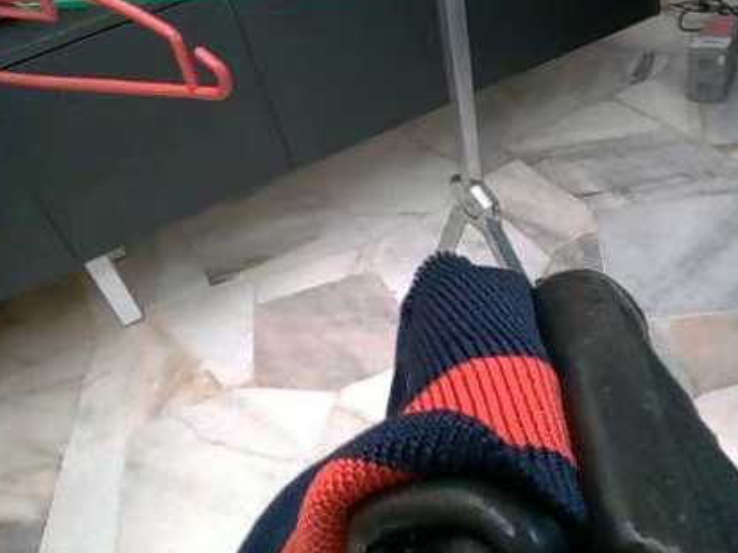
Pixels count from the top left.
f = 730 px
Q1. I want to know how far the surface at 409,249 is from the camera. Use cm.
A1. 134.7 centimeters

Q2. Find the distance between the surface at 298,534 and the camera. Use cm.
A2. 6.9 centimeters

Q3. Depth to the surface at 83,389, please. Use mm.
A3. 1287 millimeters

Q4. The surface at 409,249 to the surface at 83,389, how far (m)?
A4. 0.625 meters

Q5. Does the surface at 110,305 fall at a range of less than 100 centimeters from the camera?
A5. no

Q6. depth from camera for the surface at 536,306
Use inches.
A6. 3.1 inches

